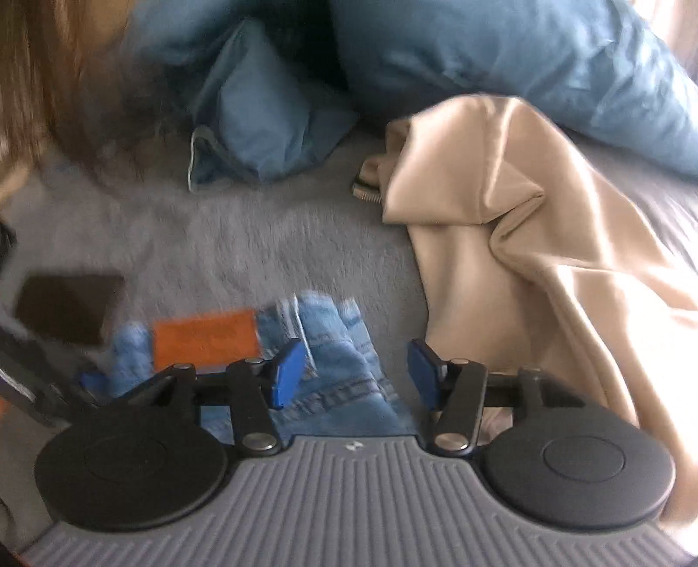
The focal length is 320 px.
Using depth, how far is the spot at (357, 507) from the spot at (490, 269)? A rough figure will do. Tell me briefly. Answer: I get 22 cm.
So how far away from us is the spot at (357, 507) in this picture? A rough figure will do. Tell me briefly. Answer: The depth is 4 cm.
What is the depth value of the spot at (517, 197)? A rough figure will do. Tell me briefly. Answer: Estimated at 23 cm.
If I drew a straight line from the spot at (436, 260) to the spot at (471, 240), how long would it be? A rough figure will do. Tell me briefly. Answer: roughly 3 cm
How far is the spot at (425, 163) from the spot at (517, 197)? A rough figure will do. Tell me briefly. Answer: 8 cm or so.
